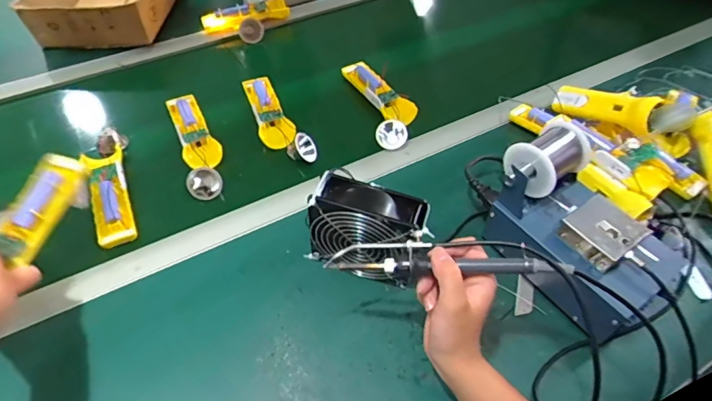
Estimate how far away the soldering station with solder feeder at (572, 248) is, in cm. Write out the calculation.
Endpoints: (500, 190), (666, 309)
Actual span ≈ 22.6 cm
Span in the image = √((666 - 500)² + (309 - 190)²) = 204 px
Focal length ≈ 460 px
Depth = focal length × actual span / span in the image = 460 × 22.6 / 204 = 51.0 cm
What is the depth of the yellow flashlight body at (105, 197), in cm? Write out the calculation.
Endpoints: (101, 158), (119, 245)
Actual span ≈ 11.8 cm
Span in the image = √((119 - 101)² + (245 - 158)²) = 89 px
Depth = focal length × actual span / span in the image = 460 × 11.8 / 89 = 61.0 cm
